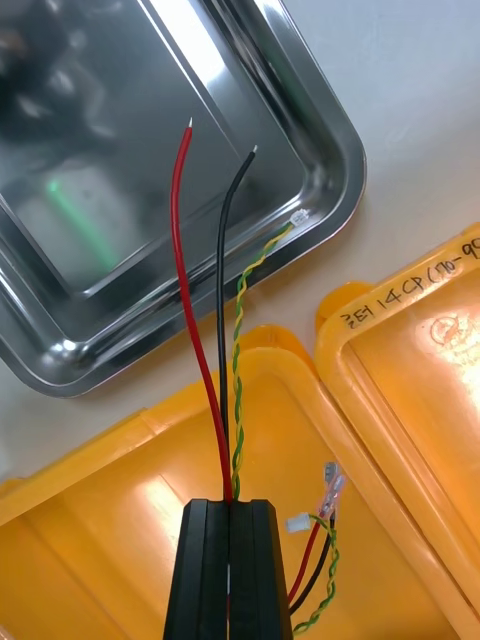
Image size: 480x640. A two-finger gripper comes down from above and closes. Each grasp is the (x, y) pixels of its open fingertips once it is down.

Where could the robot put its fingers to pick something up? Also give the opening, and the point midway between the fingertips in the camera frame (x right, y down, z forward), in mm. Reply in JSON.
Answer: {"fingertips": [[160, 200], [209, 195]], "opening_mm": 30, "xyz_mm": [-28, -73, 237]}

